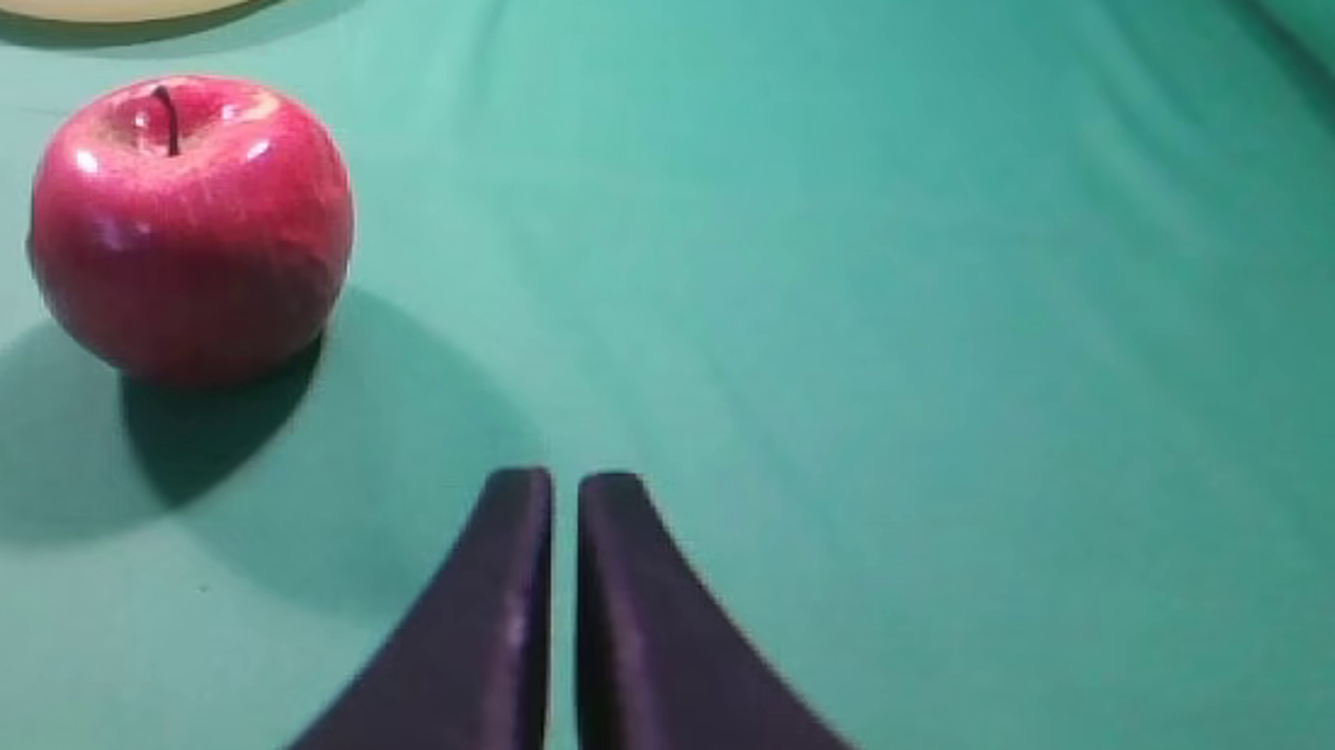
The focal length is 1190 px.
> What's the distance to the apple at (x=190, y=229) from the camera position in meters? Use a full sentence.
In camera coordinates, the apple at (x=190, y=229) has a depth of 0.273 m.
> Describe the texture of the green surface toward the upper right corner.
Smooth cloth with soft folds and creases
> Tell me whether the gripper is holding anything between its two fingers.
No, there is nothing between the gripper's fingers.
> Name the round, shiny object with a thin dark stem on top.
It is an apple.
